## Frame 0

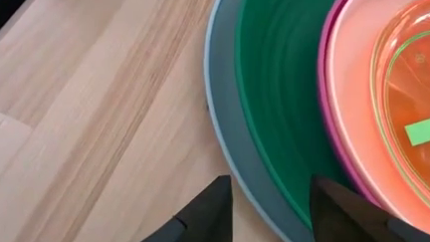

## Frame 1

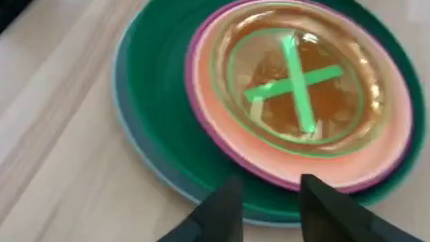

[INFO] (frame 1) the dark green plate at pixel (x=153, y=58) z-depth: 26.3 centimetres.
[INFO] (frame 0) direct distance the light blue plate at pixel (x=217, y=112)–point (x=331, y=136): 5.6 centimetres.
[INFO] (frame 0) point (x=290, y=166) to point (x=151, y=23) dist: 11.6 centimetres.
